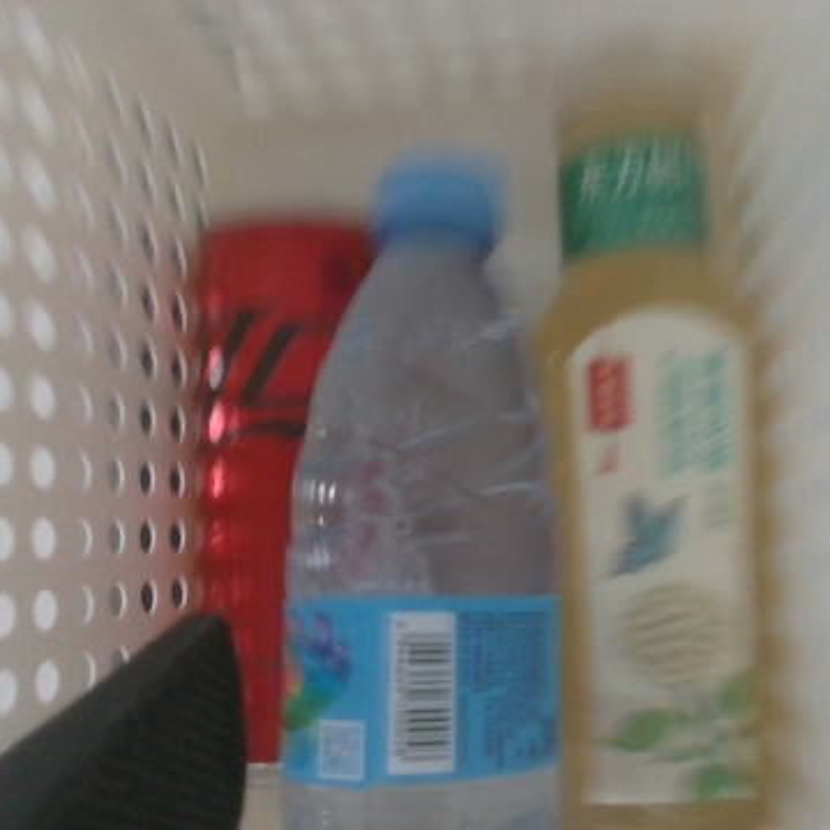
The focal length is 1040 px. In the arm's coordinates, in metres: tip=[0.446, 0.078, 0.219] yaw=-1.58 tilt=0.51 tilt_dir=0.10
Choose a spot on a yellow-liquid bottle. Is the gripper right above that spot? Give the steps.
Yellow-liquid bottle: pixel (660, 531)
Where the gripper would land: (587, 608)
Error right in the picture ~ 0.018 m
Error up in the picture ~ 0.017 m
Picture right, in the arm's axes = (cos(yaw), sin(yaw)) = (cos(-1.58), sin(-1.58)) = (-0.009, -1.000)
Picture up, in the arm's axes = (-sin(yaw), cos(yaw)) = (1.000, -0.009)
Move = error right * picture right + error up * picture up = 0.018 * (-0.009, -1.000) + 0.017 * (1.000, -0.009) = (0.017, -0.018) m
Target = tip + move = (0.446, 0.078) + (0.017, -0.018) = (0.463, 0.060) m
Length of the move = sqrt(0.017**2 + (-0.018)**2) = 0.025 m
Lined up (within 0.02 m)? 0.025 >= 0.02, so no
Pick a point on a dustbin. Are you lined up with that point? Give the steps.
Dustbin: pixel (63, 416)
Where the gripper would land: (587, 608)
Error right in the picture ~ -0.123 m
Error up in the picture ~ 0.051 m
Picture right, in the arm's axes = (cos(yaw), sin(yaw)) = (cos(-1.58), sin(-1.58)) = (-0.009, -1.000)
Picture up, in the arm's axes = (-sin(yaw), cos(yaw)) = (1.000, -0.009)
Move = error right * picture right + error up * picture up = -0.123 * (-0.009, -1.000) + 0.051 * (1.000, -0.009) = (0.052, 0.123) m
Target = tip + move = (0.446, 0.078) + (0.052, 0.123) = (0.498, 0.201) m
Length of the move = sqrt(0.052**2 + 0.123**2) = 0.134 m
Lined up (within 0.02 m)? 0.134 >= 0.02, so no
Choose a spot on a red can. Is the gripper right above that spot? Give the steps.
Red can: pixel (261, 508)
Where the gripper would land: (587, 608)
Error right in the picture ~ -0.089 m
Error up in the picture ~ 0.029 m
Picture right, in the arm's axes = (cos(yaw), sin(yaw)) = (cos(-1.58), sin(-1.58)) = (-0.009, -1.000)
Picture up, in the arm's axes = (-sin(yaw), cos(yaw)) = (1.000, -0.009)
Move = error right * picture right + error up * picture up = -0.089 * (-0.009, -1.000) + 0.029 * (1.000, -0.009) = (0.030, 0.089) m
Target = tip + move = (0.446, 0.078) + (0.030, 0.089) = (0.476, 0.167) m
Length of the move = sqrt(0.030**2 + 0.089**2) = 0.094 m
Lined up (within 0.02 m)? 0.094 >= 0.02, so no
